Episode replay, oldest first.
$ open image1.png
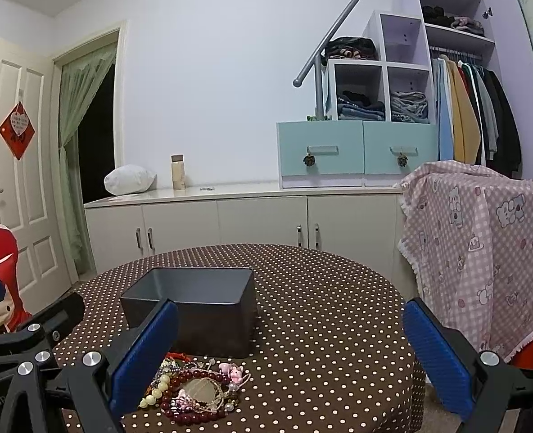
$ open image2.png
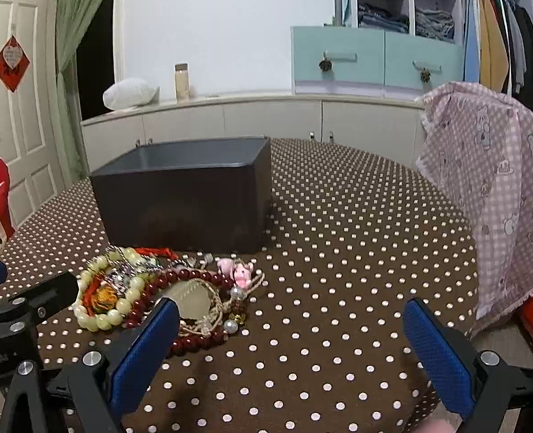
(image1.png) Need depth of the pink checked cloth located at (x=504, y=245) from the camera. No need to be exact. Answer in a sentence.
From the look of it, the pink checked cloth located at (x=504, y=245) is 581 mm from the camera.
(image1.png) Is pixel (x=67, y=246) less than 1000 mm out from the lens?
No
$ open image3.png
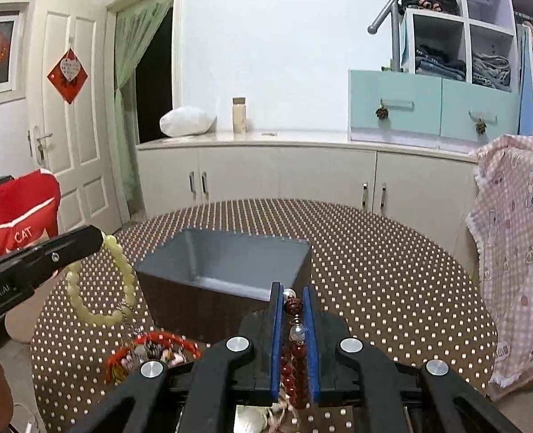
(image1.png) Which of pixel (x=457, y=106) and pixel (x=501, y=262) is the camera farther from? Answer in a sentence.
Looking at pixel (x=457, y=106) and pixel (x=501, y=262), the one further back is pixel (x=457, y=106).
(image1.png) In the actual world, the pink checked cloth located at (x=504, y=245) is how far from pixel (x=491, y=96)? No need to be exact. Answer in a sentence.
Pixel (x=491, y=96) lies at a distance from the pink checked cloth located at (x=504, y=245) of about 838 mm.
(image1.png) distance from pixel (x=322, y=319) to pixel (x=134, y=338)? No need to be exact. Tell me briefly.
Straight-line distance, pixel (x=322, y=319) to pixel (x=134, y=338): 284 mm.
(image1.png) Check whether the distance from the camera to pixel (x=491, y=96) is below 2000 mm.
Yes
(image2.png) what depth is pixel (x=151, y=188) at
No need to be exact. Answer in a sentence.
From the lens, pixel (x=151, y=188) is about 189 mm away.
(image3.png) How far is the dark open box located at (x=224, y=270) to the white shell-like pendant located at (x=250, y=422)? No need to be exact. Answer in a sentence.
Going straight from the dark open box located at (x=224, y=270) to the white shell-like pendant located at (x=250, y=422) covers 178 mm.
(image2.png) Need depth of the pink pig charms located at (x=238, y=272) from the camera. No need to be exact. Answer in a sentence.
The camera's distance to the pink pig charms located at (x=238, y=272) comes out to 175 mm.
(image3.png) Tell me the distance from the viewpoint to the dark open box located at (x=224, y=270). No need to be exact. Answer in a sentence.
The dark open box located at (x=224, y=270) appears at a camera distance of 306 mm.
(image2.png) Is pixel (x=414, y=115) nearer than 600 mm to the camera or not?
No
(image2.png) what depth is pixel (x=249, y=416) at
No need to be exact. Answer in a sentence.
Seen from the camera, pixel (x=249, y=416) lies at a depth of 97 mm.
